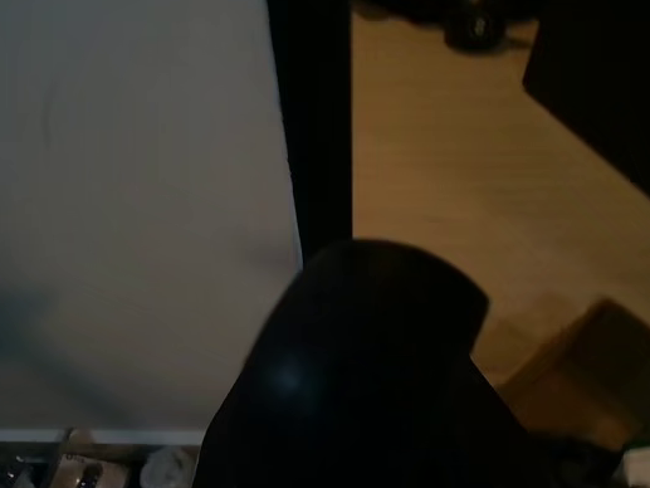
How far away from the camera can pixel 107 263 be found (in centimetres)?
32.2

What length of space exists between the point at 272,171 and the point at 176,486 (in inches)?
21.55

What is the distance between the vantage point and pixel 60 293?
35.0cm

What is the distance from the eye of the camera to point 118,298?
0.356m

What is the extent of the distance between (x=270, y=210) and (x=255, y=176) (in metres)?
0.028

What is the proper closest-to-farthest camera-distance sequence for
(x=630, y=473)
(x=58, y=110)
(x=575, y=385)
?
(x=58, y=110) → (x=630, y=473) → (x=575, y=385)

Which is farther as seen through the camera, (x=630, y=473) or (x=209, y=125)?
(x=630, y=473)

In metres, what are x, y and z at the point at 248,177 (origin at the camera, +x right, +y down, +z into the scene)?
(-0.041, -0.035, 0.267)

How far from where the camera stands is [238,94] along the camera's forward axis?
8.89 inches

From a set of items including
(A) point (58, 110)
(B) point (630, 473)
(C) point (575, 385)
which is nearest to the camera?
(A) point (58, 110)

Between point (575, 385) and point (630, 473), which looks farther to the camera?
point (575, 385)

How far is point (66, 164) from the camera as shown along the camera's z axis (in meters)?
0.255

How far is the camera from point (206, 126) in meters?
0.239

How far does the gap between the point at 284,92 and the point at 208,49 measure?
0.037 metres

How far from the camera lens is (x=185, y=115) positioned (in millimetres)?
233

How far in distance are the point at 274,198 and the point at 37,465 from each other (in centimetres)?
64.4

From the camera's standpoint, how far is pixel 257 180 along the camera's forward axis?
269 mm

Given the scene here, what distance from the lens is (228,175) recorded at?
10.44 inches

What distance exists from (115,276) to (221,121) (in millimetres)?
154

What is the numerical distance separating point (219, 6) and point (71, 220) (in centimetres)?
16.3

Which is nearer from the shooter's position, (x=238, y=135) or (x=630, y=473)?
(x=238, y=135)

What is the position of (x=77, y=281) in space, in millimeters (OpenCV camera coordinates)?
(-168, 25, 337)

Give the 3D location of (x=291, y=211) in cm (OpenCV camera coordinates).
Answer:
(-2.0, -1.8, 29.0)
